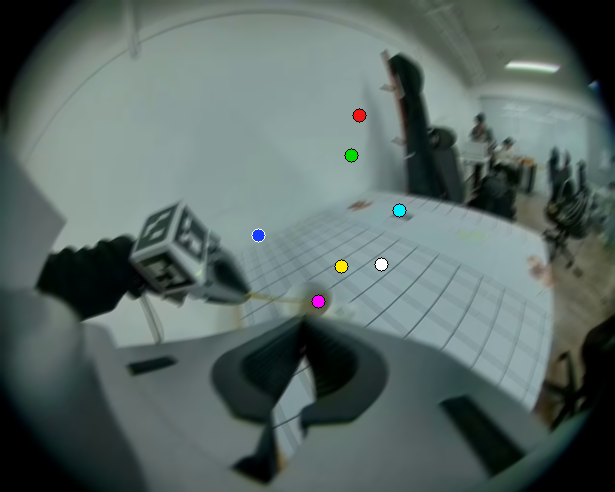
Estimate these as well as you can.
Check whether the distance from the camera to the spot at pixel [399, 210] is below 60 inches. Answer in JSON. {"value": true}
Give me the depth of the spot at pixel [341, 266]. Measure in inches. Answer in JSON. {"value_in": 16.8}
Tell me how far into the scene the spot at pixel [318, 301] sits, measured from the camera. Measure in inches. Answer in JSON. {"value_in": 11.3}
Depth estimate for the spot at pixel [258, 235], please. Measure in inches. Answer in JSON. {"value_in": 29.7}
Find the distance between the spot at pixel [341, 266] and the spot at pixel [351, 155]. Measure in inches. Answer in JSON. {"value_in": 30.3}
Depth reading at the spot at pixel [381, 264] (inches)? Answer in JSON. {"value_in": 15.1}
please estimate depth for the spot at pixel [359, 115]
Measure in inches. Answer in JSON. {"value_in": 29.0}
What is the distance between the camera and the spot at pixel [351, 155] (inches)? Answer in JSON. {"value_in": 32.4}
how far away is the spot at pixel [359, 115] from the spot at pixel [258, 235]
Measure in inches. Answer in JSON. {"value_in": 39.8}
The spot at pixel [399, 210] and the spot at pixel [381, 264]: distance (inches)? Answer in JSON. {"value_in": 15.3}
